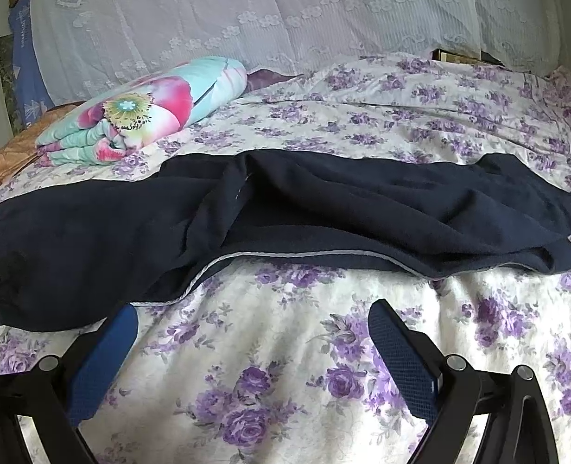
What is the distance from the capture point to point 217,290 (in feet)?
0.612

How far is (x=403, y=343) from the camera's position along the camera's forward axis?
85 millimetres

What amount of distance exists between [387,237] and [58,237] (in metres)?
0.284

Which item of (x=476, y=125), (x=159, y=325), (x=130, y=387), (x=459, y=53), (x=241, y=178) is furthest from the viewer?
(x=459, y=53)

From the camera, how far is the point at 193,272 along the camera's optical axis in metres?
0.178

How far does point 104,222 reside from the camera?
0.755ft

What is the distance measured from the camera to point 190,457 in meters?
0.096

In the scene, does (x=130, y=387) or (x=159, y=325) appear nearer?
(x=130, y=387)

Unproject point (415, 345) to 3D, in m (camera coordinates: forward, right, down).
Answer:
(0.081, 0.043, 0.037)

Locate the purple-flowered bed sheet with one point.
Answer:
(299, 394)

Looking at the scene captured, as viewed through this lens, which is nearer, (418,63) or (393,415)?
(393,415)

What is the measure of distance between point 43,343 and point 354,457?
8.73 inches

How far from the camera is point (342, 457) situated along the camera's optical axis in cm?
9.5

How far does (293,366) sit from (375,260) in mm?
82

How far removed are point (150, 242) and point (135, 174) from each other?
20.7cm

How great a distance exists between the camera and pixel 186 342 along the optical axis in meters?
0.152

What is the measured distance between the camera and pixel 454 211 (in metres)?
0.191

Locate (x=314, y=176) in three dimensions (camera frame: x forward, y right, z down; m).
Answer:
(0.188, 0.020, -0.036)
